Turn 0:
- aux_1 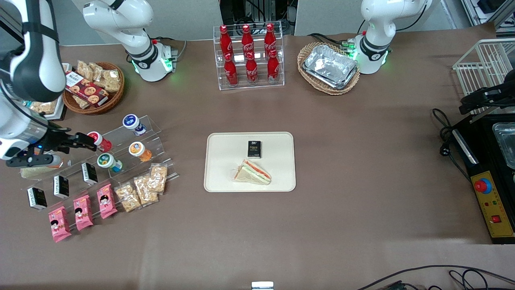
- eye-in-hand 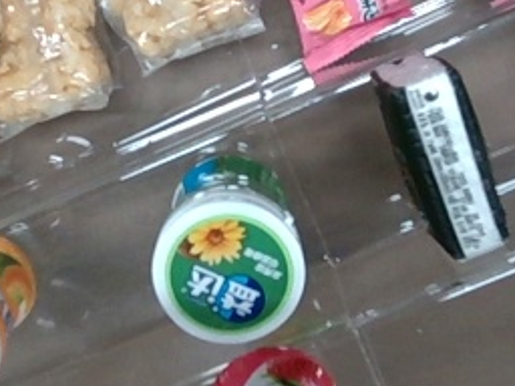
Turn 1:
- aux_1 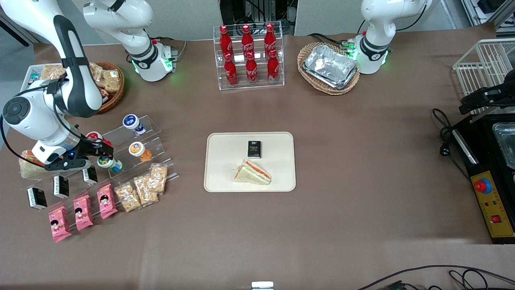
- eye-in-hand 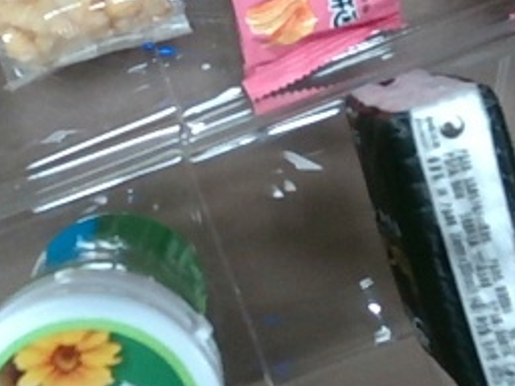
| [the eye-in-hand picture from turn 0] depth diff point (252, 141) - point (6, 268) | 9.5cm |
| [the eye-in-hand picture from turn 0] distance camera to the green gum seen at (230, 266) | 27.7cm |
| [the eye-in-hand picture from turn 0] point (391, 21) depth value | 37.0cm |
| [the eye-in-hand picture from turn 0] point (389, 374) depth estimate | 47.4cm |
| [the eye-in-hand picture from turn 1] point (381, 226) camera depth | 21.4cm |
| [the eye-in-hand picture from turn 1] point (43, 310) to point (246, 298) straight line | 18.3cm |
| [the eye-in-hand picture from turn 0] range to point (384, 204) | 44.7cm |
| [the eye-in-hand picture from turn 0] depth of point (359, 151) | 44.0cm |
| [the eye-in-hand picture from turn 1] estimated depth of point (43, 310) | 14.7cm |
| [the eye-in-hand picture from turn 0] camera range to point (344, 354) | 47.0cm |
